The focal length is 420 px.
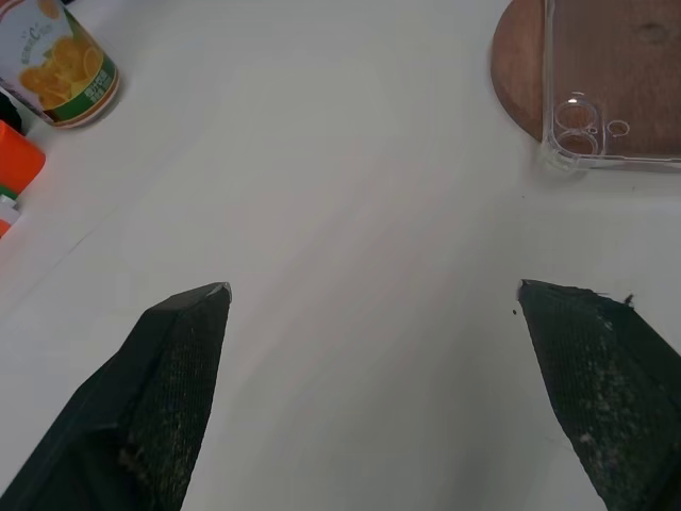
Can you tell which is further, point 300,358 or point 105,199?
point 105,199

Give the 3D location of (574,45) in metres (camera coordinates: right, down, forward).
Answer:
(0.114, -0.103, 0.202)

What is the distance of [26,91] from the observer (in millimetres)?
271

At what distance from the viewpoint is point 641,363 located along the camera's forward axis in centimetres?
6.3

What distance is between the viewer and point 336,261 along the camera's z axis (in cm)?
20.8

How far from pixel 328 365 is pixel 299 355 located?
15mm

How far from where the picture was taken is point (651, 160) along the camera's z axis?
17.5 cm

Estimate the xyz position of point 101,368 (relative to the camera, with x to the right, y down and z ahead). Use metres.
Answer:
(-0.038, 0.018, 0.066)

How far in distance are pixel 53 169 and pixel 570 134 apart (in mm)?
332

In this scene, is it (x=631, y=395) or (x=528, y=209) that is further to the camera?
(x=528, y=209)

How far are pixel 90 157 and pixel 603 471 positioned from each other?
334 mm

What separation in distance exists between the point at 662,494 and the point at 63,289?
0.961ft

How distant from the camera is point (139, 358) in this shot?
2.56 inches

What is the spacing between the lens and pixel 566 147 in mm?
184

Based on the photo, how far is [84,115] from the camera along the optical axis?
11.65 inches

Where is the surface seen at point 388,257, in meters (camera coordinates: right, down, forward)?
(0.023, 0.000, 0.201)

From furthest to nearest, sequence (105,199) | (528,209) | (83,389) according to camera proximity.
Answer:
1. (105,199)
2. (528,209)
3. (83,389)

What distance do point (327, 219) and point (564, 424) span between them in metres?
0.16

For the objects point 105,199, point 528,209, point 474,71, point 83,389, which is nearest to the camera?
point 83,389

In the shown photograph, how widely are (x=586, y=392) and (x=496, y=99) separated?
0.18 metres

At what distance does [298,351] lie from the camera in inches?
7.58

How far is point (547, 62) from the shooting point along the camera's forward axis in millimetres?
201

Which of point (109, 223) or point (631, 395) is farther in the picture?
point (109, 223)
